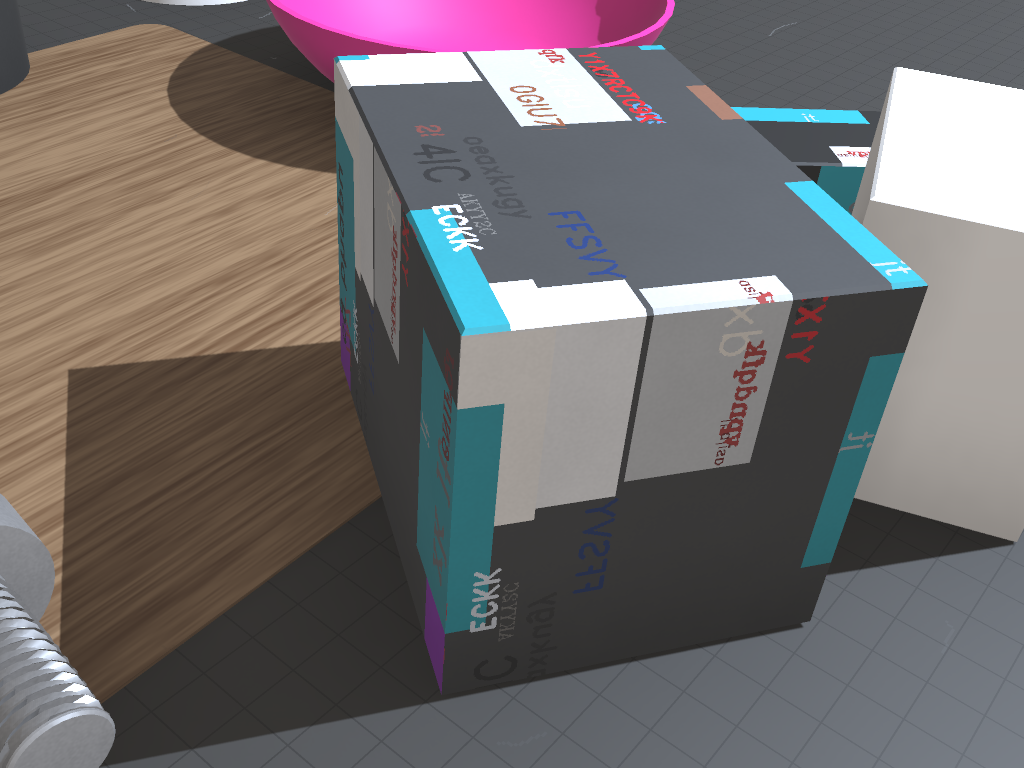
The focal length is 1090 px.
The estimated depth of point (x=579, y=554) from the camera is 20.8 centimetres.
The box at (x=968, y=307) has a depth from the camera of 24.4 centimetres.
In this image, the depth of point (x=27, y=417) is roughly 28.3 centimetres.
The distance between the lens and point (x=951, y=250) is 23.8 centimetres.
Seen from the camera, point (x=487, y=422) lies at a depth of 18.2 centimetres.
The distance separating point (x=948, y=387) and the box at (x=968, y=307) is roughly 2.2 centimetres.
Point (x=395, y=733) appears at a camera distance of 21.6 centimetres.
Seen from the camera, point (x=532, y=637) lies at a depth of 21.9 centimetres.
